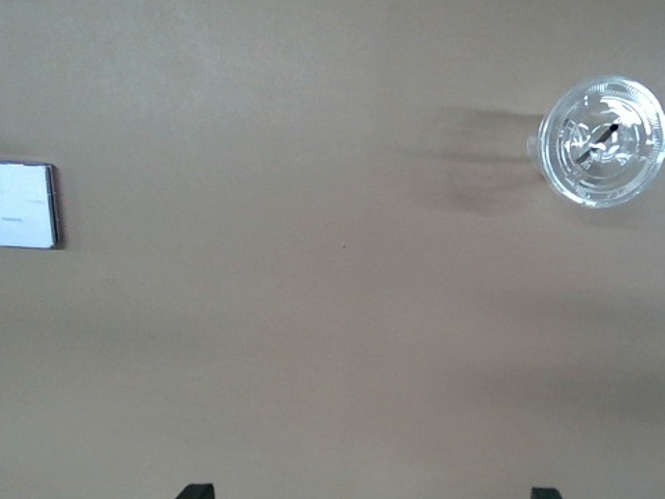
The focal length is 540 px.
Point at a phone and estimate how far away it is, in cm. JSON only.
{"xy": [14, 203], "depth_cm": 54.0}
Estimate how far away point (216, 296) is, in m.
0.587
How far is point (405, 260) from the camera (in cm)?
57.9
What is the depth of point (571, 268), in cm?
58.4
